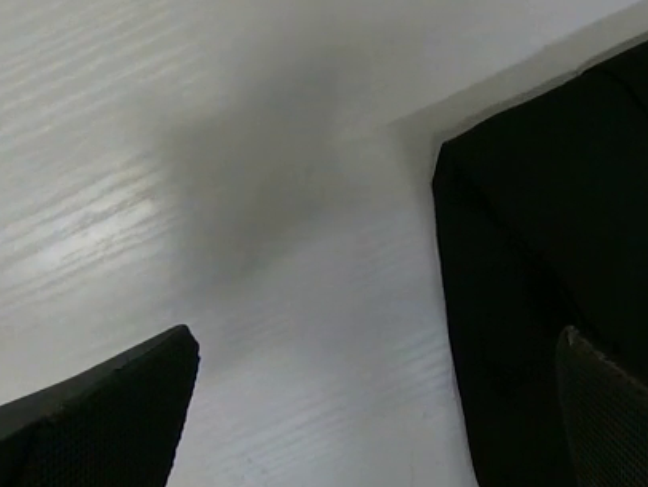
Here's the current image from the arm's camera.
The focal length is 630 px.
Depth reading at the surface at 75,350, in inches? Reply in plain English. 8.3 inches, roughly.
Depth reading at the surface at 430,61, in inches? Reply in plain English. 7.7 inches, roughly.
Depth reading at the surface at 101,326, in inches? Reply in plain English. 8.2 inches, roughly.
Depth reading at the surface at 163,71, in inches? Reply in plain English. 7.6 inches, roughly.
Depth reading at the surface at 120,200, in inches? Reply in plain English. 7.9 inches, roughly.
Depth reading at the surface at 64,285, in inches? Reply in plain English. 8.1 inches, roughly.
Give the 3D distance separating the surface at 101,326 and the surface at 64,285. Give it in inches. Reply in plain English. About 0.7 inches apart.
